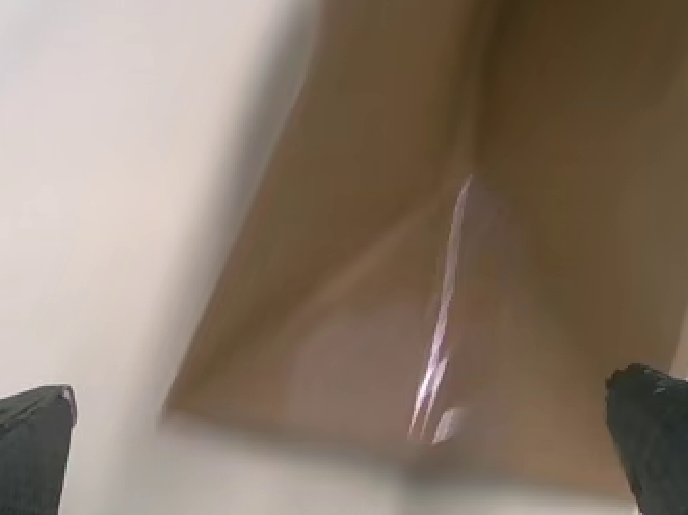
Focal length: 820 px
(1) What's the distance to point (321, 476) from the camera position (centimeters)? A rough figure will do. Write numbers in words.
Solution: Seventeen centimetres
(2) What's the depth of point (389, 430) in this frame (centimeters)? A rough figure will do. Write numbers in words.
Solution: Eighteen centimetres
(3) Distance between point (163, 264) and point (321, 476) please
I need it in centimeters. A rough figure will do. Write numbers in words.
Solution: Seven centimetres
(4) Tell me the distance from the viewpoint to point (163, 264). I need it in centimeters. A rough figure will do. Write numbers in words.
Solution: Twenty centimetres
(5) How far off is point (454, 277) from whoever took this picture (centimeters)? A rough figure will do. Write numbers in words.
Solution: Twenty centimetres
(6) Quick one: depth of point (464, 169) (centimeters)? A rough figure will do. Write numbers in words.
Solution: Twenty-two centimetres
(7) Please determine how far apart point (454, 277) and point (431, 503) are. I need it in centimeters. A rough figure will do. Write numbers in words.
Solution: Six centimetres
(8) What's the z-distance of point (431, 503) from the camera (centimeters)? A rough figure will do. Write numbers in words.
Solution: Seventeen centimetres
